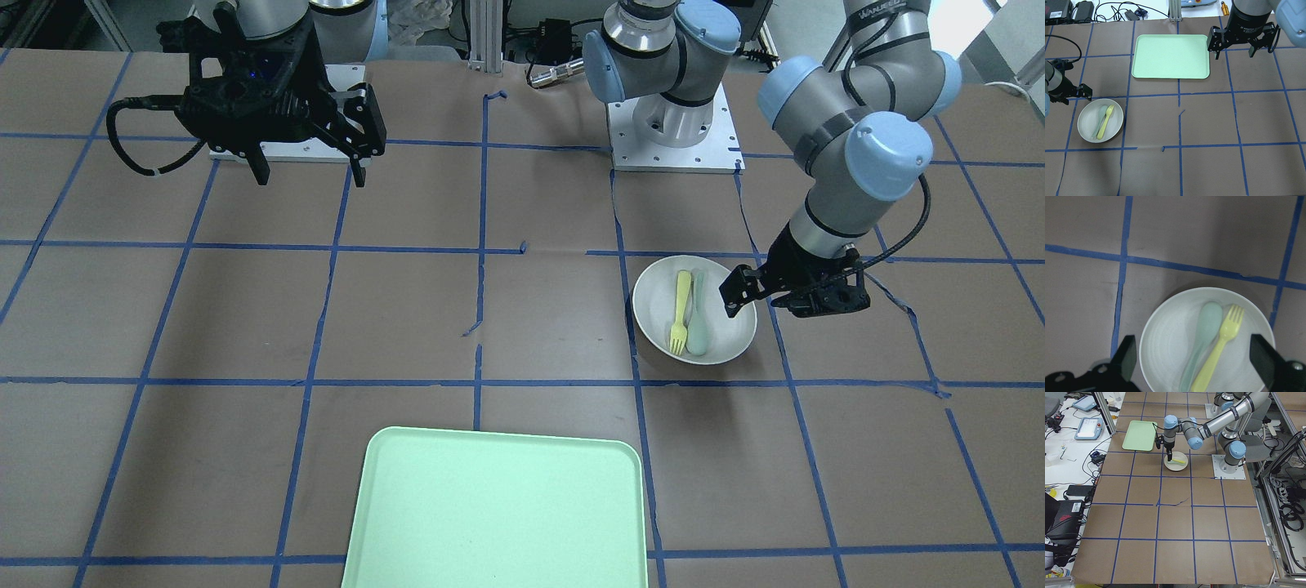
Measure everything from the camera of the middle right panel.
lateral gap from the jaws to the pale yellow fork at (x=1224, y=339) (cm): right: 5
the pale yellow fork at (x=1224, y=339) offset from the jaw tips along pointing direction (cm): 11
